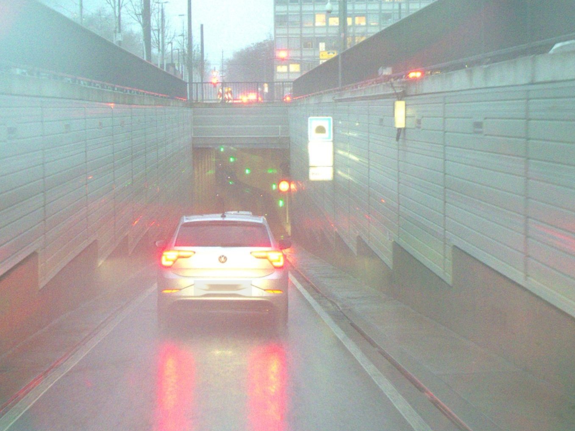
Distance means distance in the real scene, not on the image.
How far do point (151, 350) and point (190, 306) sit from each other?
0.71 meters

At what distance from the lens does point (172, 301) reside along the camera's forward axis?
17.6 m

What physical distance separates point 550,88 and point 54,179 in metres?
7.15

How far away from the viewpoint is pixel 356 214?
122ft

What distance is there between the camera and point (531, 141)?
12975 millimetres

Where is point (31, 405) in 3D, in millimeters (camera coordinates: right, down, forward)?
(-1884, 1393, 10651)

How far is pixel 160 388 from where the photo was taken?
17468 mm

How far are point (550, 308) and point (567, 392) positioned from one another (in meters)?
0.89

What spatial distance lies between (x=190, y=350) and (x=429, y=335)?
19911mm

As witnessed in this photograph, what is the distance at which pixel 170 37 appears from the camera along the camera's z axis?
3686cm

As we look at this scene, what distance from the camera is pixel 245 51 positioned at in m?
37.1

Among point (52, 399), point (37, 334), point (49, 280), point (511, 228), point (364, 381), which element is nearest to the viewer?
point (52, 399)

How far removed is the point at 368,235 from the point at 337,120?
7.38 m

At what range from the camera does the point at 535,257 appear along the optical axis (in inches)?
506

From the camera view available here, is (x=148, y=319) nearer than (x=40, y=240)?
No

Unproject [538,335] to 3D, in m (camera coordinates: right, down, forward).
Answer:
(2.20, 1.04, 12.77)

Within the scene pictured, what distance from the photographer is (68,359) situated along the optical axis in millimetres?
13664

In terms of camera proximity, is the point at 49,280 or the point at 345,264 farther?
the point at 345,264

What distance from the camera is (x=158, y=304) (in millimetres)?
17522

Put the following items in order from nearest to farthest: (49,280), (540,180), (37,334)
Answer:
(540,180)
(37,334)
(49,280)

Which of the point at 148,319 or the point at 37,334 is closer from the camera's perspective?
the point at 37,334

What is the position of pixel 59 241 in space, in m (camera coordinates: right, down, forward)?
(-2.81, 0.32, 17.81)

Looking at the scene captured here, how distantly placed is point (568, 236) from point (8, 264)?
5543 mm
